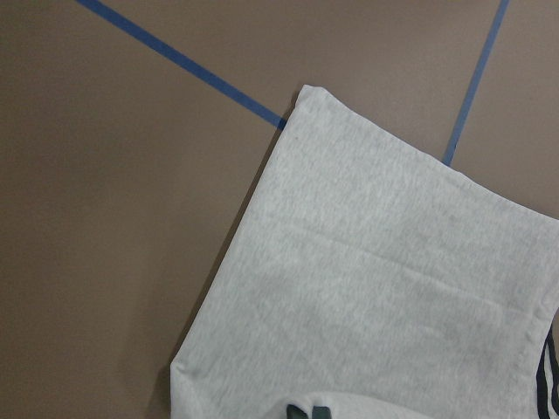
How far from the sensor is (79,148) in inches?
11.67

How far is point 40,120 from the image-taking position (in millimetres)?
291

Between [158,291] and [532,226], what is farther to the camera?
[532,226]

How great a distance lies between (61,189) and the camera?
29.0 cm

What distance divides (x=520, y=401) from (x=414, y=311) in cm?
14.8

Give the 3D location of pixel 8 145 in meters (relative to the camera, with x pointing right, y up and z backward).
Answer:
(-0.190, 0.047, -0.282)

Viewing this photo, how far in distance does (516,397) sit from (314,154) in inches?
12.00

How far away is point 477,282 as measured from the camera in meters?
0.39

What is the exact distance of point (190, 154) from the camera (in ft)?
1.05

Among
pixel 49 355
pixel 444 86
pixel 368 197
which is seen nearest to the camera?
pixel 49 355

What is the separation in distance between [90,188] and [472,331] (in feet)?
1.16

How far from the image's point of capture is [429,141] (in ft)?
1.29

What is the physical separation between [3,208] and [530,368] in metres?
0.48

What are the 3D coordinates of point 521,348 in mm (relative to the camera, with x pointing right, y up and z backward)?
(237, -135, -398)

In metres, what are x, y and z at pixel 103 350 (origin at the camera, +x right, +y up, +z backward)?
(-0.124, -0.098, -0.286)

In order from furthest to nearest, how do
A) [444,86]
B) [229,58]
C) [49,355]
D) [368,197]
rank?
[444,86] > [368,197] > [229,58] > [49,355]

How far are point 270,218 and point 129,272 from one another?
11.5 centimetres

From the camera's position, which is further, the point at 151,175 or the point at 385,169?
the point at 385,169

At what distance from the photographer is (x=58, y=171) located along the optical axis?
0.29 meters

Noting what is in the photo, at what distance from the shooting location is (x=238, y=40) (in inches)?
13.57

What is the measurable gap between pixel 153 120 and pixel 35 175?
0.09 m

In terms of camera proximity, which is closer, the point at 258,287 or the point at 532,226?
the point at 258,287

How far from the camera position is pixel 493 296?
39.4 centimetres
